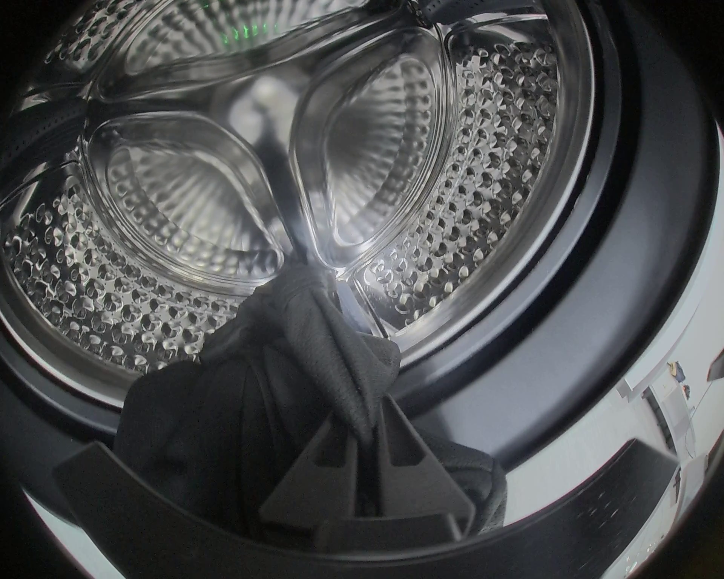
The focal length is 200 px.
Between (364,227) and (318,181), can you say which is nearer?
(318,181)

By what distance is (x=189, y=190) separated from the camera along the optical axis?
186 millimetres

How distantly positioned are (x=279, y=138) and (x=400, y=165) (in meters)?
0.174

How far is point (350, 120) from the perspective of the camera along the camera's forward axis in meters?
0.195

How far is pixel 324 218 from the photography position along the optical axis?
0.271 metres

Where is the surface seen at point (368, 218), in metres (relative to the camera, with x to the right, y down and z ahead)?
(0.011, -0.111, 0.300)

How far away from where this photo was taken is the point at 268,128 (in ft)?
0.557

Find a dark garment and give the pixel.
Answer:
(302, 347)

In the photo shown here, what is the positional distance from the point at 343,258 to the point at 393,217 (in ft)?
0.343

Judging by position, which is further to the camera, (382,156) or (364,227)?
(364,227)

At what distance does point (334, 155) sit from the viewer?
219mm

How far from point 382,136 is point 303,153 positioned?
11.3 centimetres

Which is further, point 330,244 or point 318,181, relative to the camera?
point 330,244

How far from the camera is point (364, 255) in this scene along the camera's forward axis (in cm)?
33.2

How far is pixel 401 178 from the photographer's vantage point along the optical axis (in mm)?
274

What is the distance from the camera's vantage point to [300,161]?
207 mm

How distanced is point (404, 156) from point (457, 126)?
0.090 m

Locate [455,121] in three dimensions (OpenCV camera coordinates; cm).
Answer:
(13.2, -23.5, 20.7)
